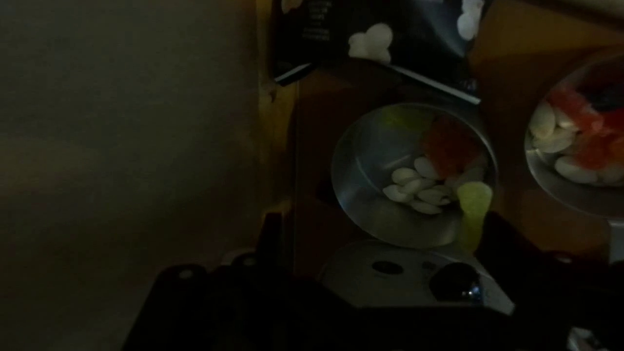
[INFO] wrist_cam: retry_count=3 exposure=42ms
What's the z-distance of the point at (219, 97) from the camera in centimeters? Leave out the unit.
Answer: 18.2
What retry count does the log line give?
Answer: 3 retries
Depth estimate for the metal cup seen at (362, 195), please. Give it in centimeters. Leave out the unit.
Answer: 22.3
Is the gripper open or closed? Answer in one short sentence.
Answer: The gripper is open.
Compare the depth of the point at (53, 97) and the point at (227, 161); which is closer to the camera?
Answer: point at (53, 97)
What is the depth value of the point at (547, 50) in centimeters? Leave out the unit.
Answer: 17.2
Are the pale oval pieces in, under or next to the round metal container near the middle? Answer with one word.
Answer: In
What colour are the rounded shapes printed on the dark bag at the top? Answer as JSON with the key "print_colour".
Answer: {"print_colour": "white"}
